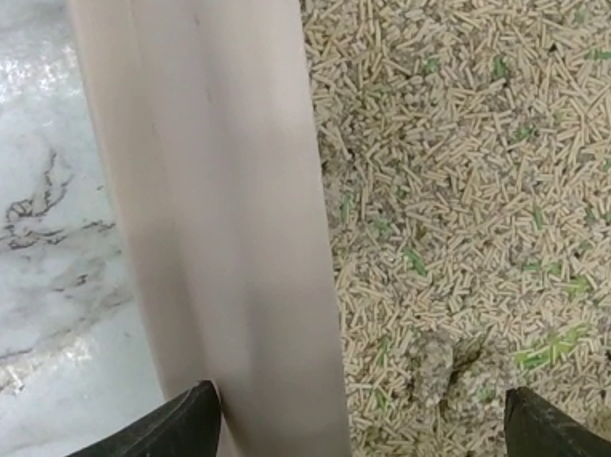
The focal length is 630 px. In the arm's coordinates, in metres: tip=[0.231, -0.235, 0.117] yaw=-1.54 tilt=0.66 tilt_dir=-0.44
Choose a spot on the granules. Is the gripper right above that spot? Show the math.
Granules: at (559, 170)
Where the gripper would land: (285, 298)
Error right in the image ≈ 0.109 m
Error up in the image ≈ 0.046 m
Image right, in the arm's axes = (cos(yaw), sin(yaw)) = (cos(-1.54), sin(-1.54)) = (0.031, -1.000)
Image up, in the arm's axes = (-sin(yaw), cos(yaw)) = (1.000, 0.031)
Move = error right · image right + error up · image up = 0.109 · (0.031, -1.000) + 0.046 · (1.000, 0.031) = (0.049, -0.108) m
New position = tip + move = (0.231, -0.235) + (0.049, -0.108) = (0.280, -0.343) m
Distance to move = √(0.049² + (-0.108)²) = 0.119 m
Lined up (within 0.02 m)? 0.119 ≥ 0.02, so no
